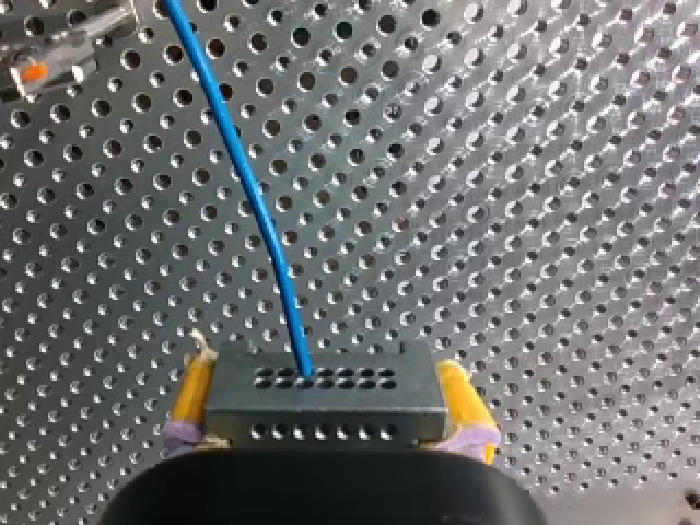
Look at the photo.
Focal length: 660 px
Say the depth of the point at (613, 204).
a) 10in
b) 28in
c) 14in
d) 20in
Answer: c
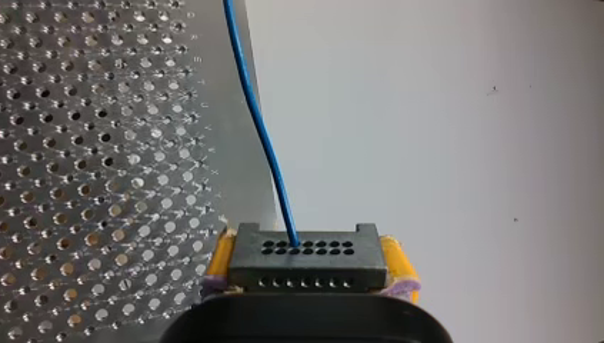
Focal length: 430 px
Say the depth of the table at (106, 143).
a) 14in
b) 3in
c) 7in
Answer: a
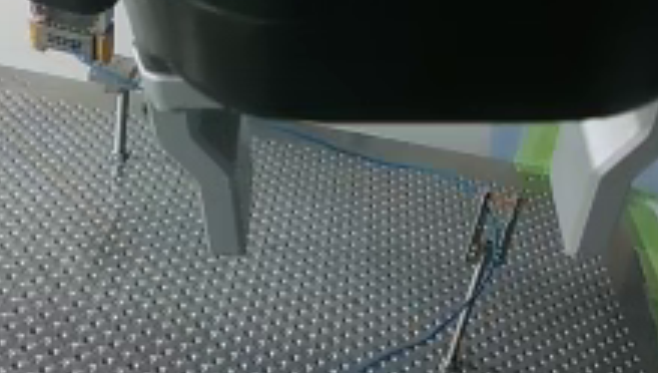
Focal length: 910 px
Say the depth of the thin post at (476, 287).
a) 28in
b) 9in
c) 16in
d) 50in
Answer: a
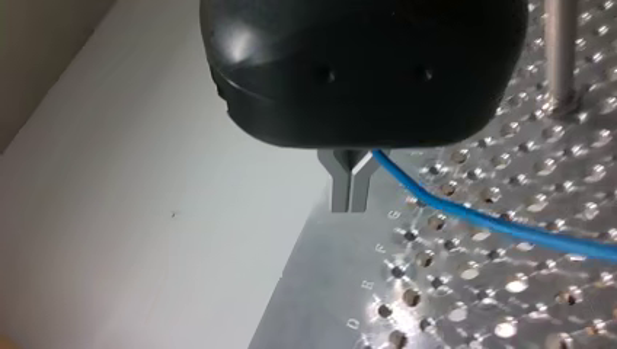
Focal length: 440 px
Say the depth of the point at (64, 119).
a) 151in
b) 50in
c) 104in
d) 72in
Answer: d
